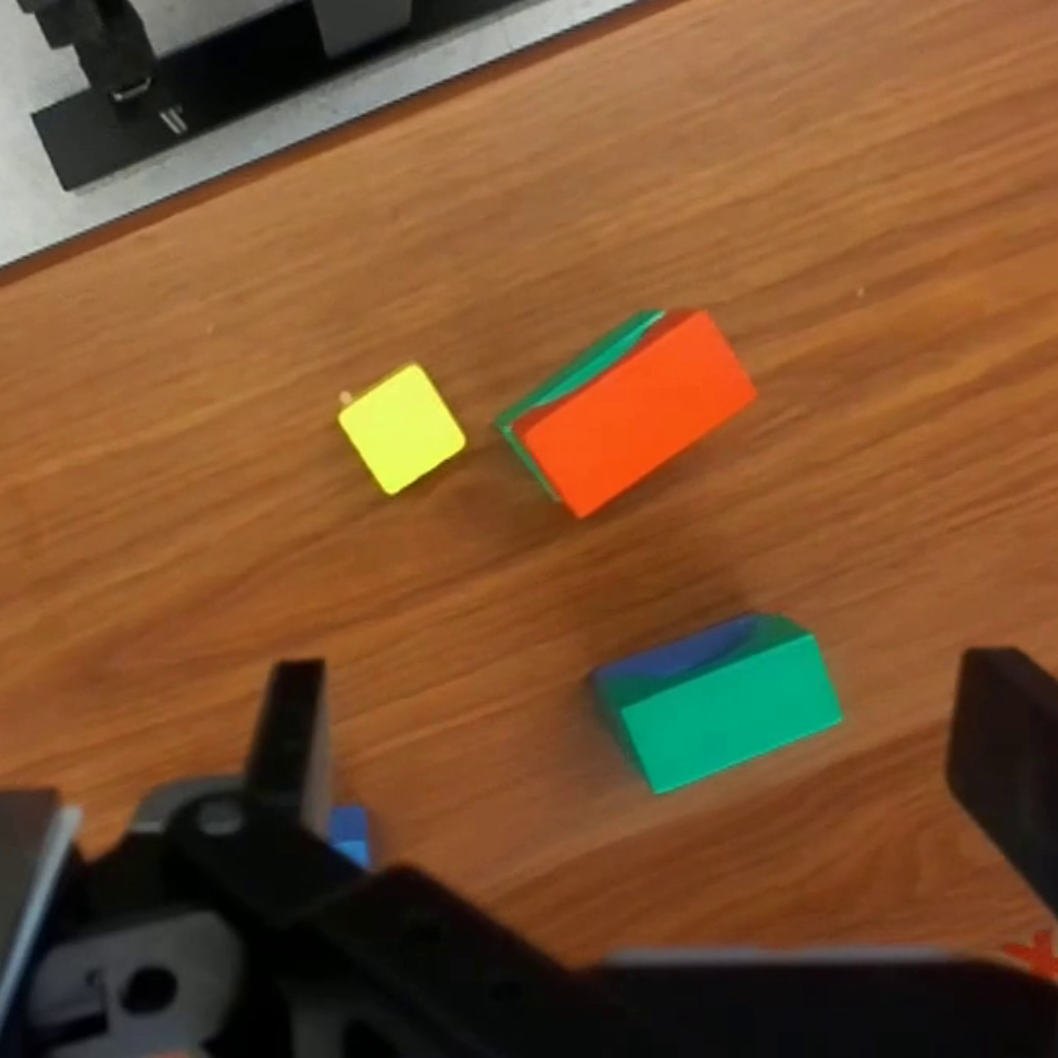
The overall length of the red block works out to 6 cm.
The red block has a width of 3 cm.
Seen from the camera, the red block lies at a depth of 32 cm.
